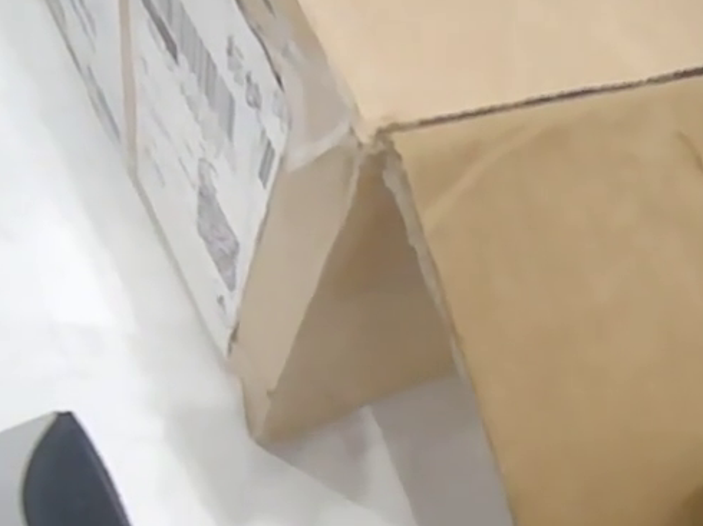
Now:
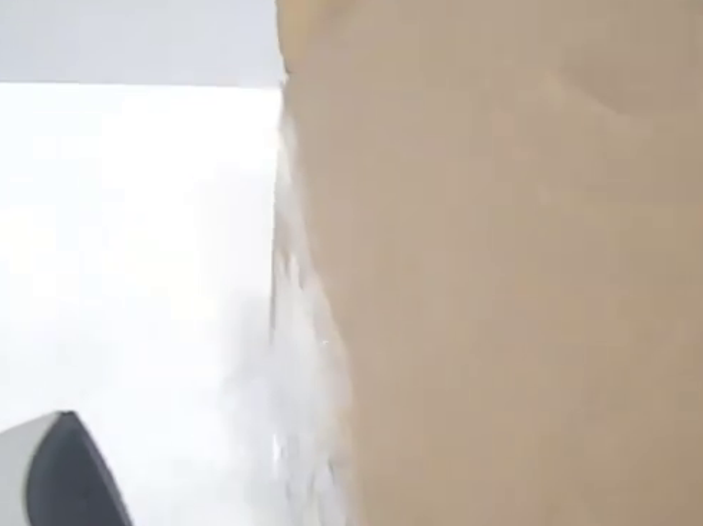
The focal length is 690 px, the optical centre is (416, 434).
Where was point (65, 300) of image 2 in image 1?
out of view
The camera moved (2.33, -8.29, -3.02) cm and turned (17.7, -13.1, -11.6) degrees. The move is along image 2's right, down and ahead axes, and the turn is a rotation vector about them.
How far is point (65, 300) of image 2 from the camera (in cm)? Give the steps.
Same point in image 1: out of view, so can't triangulate
Estimated depth ~ 36.4 cm
